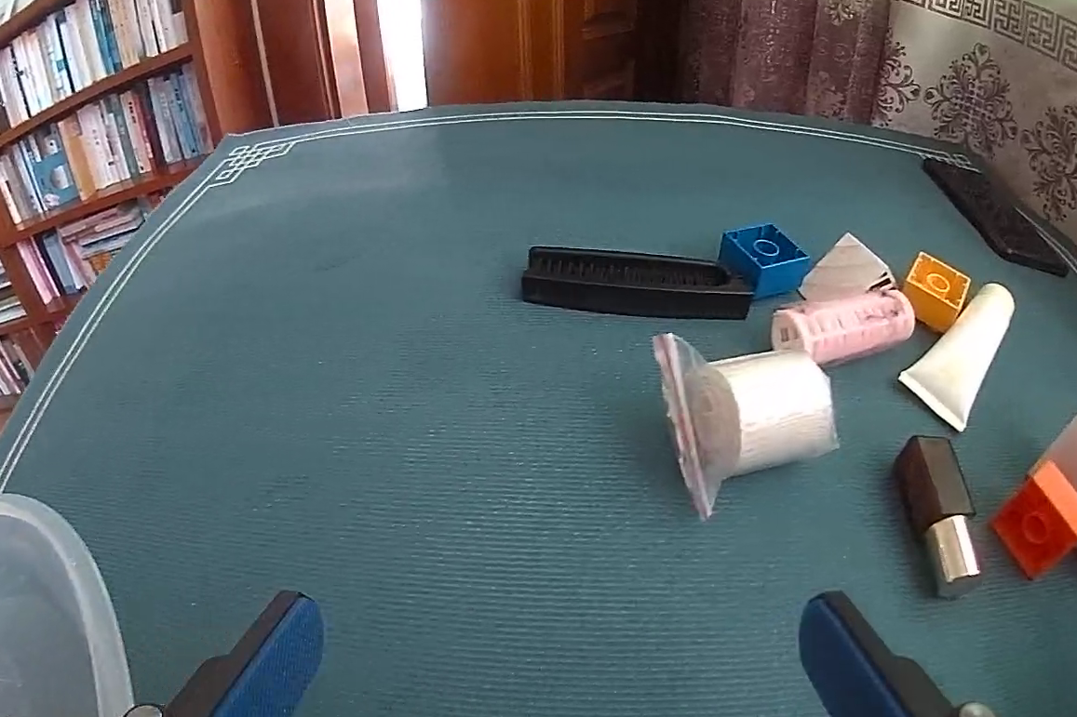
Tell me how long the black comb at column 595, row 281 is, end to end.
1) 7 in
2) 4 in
2
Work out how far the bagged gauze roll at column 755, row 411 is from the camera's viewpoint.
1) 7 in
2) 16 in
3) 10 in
1
